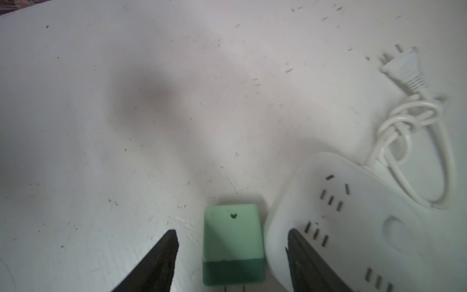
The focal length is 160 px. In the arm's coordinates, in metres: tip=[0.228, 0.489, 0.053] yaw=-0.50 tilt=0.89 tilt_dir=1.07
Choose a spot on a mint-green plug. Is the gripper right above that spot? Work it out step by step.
Mint-green plug: pixel (233, 242)
Spot straight below the gripper: (231, 234)
Error right in the picture: about 0.002 m
Error up in the picture: about -0.005 m
Picture right, in the arm's axes = (cos(yaw), sin(yaw)) = (cos(-0.50), sin(-0.50)) = (0.878, -0.479)
Picture up, in the arm's axes = (-sin(yaw), cos(yaw)) = (0.479, 0.878)
Move = error right * picture right + error up * picture up = 0.002 * (0.878, -0.479) + (-0.005) * (0.479, 0.878) = (-0.001, -0.005) m
New position = tip + move = (0.228, 0.489) + (-0.001, -0.005) = (0.227, 0.484) m
Length of the move = sqrt((-0.001)^2 + (-0.005)^2) = 0.005 m
Lined up (within 0.02 m)? 0.005 < 0.02, so yes
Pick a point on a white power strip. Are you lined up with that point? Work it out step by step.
White power strip: pixel (354, 227)
Spot straight below the gripper: (231, 234)
Error right in the picture: about 0.084 m
Error up in the picture: about 0.003 m
Picture right, in the arm's axes = (cos(yaw), sin(yaw)) = (cos(-0.50), sin(-0.50)) = (0.878, -0.479)
Picture up, in the arm's axes = (-sin(yaw), cos(yaw)) = (0.479, 0.878)
Move = error right * picture right + error up * picture up = 0.084 * (0.878, -0.479) + 0.003 * (0.479, 0.878) = (0.075, -0.038) m
New position = tip + move = (0.228, 0.489) + (0.075, -0.038) = (0.303, 0.451) m
Length of the move = sqrt(0.075^2 + (-0.038)^2) = 0.084 m
Lined up (within 0.02 m)? 0.084 >= 0.02, so no
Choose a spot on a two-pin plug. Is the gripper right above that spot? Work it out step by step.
Two-pin plug: pixel (404, 66)
Spot straight below the gripper: (231, 234)
Error right in the picture: about 0.191 m
Error up in the picture: about 0.152 m
Picture right, in the arm's axes = (cos(yaw), sin(yaw)) = (cos(-0.50), sin(-0.50)) = (0.878, -0.479)
Picture up, in the arm's axes = (-sin(yaw), cos(yaw)) = (0.479, 0.878)
Move = error right * picture right + error up * picture up = 0.191 * (0.878, -0.479) + 0.152 * (0.479, 0.878) = (0.241, 0.042) m
New position = tip + move = (0.228, 0.489) + (0.241, 0.042) = (0.469, 0.531) m
Length of the move = sqrt(0.241^2 + 0.042^2) = 0.245 m
Lined up (within 0.02 m)? 0.245 >= 0.02, so no
